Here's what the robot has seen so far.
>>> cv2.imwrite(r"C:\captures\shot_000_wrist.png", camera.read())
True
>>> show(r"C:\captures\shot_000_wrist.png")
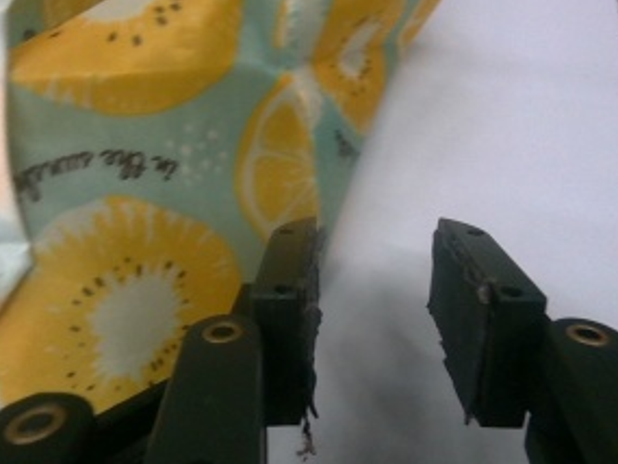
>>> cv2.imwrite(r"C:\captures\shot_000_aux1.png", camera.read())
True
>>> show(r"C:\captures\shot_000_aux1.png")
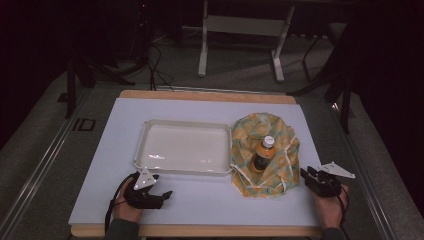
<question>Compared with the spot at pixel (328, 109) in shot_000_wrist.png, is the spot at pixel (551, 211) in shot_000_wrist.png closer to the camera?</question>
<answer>No.</answer>
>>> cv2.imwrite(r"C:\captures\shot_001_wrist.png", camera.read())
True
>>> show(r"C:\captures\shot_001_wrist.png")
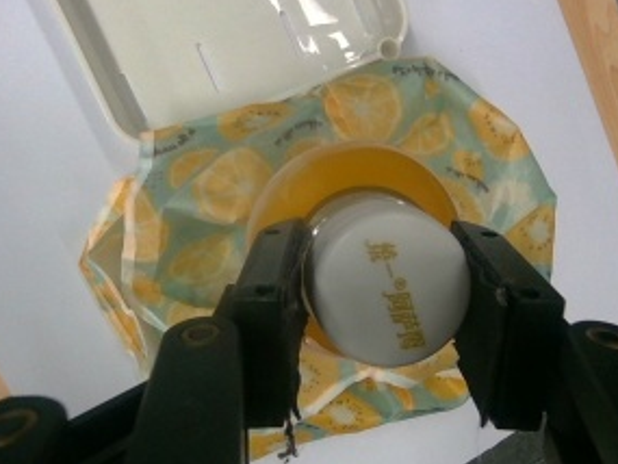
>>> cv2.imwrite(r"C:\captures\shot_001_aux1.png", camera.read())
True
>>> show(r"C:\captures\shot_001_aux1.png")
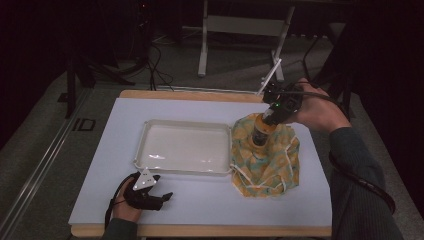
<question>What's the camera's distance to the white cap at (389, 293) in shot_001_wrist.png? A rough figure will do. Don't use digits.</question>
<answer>Eighty-nine millimetres.</answer>
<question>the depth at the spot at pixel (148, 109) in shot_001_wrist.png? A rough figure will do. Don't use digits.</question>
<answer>Three hundred twenty-five millimetres.</answer>
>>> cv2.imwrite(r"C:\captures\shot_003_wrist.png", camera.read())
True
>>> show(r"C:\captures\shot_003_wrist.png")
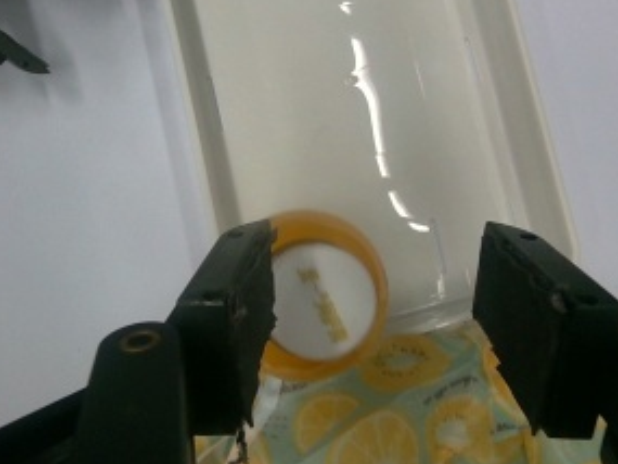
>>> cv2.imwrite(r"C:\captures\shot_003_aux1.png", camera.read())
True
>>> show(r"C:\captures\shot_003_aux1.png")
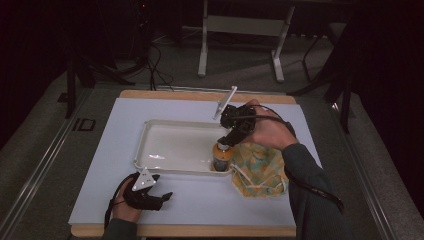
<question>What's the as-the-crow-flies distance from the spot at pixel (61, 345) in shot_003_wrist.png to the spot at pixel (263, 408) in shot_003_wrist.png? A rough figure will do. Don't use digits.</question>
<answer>One hundred thirty-one millimetres.</answer>
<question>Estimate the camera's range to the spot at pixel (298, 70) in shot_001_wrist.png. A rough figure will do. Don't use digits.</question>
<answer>Three hundred forty millimetres.</answer>
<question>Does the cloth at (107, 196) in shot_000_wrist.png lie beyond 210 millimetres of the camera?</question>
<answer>No.</answer>
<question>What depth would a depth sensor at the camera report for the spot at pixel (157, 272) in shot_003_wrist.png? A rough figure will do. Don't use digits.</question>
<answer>Two hundred seventy-eight millimetres.</answer>
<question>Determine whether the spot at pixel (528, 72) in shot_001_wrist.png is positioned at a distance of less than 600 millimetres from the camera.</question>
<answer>Yes.</answer>
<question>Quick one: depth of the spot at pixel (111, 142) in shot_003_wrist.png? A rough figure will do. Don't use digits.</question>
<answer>Two hundred eighty-two millimetres.</answer>
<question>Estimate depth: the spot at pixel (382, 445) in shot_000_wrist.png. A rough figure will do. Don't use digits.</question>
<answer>One hundred six millimetres.</answer>
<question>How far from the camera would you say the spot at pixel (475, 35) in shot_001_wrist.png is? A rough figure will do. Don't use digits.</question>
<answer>Three hundred sixty-four millimetres.</answer>
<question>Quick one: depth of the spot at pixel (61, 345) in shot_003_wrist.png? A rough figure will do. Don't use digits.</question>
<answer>Two hundred sixty-eight millimetres.</answer>
